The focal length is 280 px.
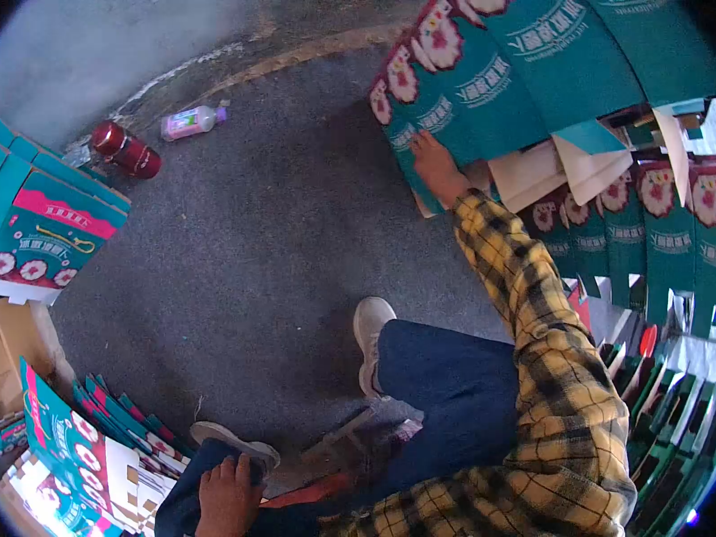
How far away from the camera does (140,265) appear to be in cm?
51.8

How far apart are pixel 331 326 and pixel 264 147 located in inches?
17.76

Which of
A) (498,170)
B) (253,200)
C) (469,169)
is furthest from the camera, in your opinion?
(253,200)

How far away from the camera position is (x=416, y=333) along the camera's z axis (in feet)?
1.36

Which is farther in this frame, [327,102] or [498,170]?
[327,102]

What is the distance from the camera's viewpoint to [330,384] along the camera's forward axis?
2.081 ft

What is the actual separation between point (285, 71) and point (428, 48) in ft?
1.33

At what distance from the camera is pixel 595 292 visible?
0.62 metres

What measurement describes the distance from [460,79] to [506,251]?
25.8 centimetres

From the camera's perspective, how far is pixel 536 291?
0.23m

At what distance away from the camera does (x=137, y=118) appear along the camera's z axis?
416mm

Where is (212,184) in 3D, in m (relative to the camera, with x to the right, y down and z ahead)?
(-0.334, -0.194, 0.550)

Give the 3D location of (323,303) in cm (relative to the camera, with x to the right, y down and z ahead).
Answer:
(-7.9, 8.0, 62.7)

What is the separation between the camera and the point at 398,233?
0.65 meters

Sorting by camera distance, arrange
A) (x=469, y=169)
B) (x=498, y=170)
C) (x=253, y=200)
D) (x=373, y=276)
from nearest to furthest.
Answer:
(x=498, y=170), (x=469, y=169), (x=253, y=200), (x=373, y=276)

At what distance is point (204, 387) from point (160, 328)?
0.605 ft

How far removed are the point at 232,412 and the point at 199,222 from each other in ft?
1.59

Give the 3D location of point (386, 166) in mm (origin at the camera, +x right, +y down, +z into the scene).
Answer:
(70, -248, 640)

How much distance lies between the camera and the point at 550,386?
166 millimetres

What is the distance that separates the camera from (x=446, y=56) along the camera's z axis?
0.983ft

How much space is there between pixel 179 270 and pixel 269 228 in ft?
0.80

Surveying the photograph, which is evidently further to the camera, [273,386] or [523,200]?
[273,386]

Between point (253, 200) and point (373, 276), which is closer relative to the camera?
point (253, 200)
